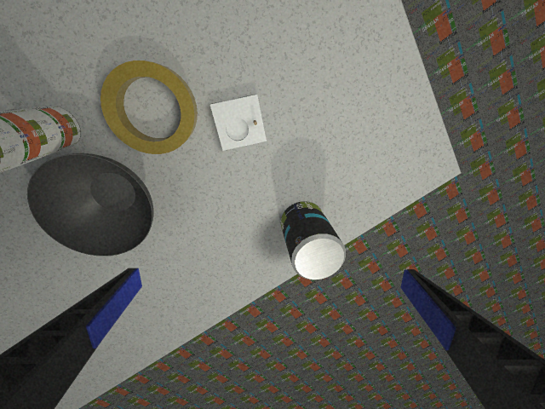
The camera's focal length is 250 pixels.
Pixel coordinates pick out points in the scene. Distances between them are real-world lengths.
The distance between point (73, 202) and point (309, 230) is 33.1 centimeters.
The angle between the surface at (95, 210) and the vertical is 51 deg.
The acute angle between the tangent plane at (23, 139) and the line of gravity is 0 deg.
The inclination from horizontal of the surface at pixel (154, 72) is 0 deg.
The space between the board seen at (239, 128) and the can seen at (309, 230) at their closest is 11.2 centimeters.
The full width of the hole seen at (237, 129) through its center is 3.1 centimeters.
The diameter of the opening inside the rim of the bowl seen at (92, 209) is 14.1 centimeters.
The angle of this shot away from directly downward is 26 deg.
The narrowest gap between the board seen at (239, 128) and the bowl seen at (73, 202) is 11.1 centimeters.
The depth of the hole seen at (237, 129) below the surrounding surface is 0.6 centimeters.
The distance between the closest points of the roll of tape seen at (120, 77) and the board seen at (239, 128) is 1.9 centimeters.
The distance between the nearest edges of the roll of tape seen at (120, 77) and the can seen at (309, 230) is 18.2 centimeters.
